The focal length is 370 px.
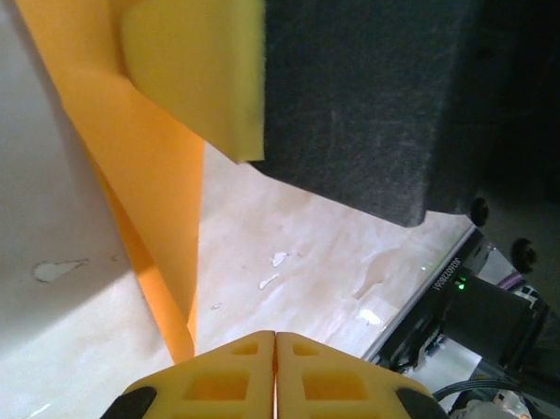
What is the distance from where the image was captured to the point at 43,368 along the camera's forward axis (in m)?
0.093

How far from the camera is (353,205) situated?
68 mm

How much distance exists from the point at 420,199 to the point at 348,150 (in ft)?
0.054

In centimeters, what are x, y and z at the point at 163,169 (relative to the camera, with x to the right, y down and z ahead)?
(-3.0, -1.0, 9.6)

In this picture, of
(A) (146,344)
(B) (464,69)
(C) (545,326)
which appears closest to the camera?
(B) (464,69)

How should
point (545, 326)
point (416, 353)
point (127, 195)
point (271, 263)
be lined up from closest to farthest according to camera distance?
1. point (127, 195)
2. point (271, 263)
3. point (545, 326)
4. point (416, 353)

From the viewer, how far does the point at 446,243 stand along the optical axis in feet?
1.011

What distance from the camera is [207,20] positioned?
0.056 meters

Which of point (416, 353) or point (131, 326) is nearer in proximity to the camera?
point (131, 326)

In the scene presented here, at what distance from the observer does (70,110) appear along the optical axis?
0.076 metres

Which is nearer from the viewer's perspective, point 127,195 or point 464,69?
point 464,69

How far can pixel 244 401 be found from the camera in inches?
2.36

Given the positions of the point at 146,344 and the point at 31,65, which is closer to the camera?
the point at 31,65

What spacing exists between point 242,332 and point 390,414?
10.0 centimetres

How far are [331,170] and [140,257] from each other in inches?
2.47

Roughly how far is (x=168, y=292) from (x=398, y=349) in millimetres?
238

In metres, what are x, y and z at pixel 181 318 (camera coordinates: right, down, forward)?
(-0.032, 0.035, 0.117)

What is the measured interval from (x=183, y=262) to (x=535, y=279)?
0.287 feet

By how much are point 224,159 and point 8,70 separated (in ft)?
0.186

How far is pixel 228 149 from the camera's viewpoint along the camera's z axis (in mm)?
64

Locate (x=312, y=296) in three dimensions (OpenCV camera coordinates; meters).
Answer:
(0.016, 0.042, 0.179)

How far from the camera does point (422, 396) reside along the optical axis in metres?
0.062

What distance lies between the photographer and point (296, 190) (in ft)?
0.464
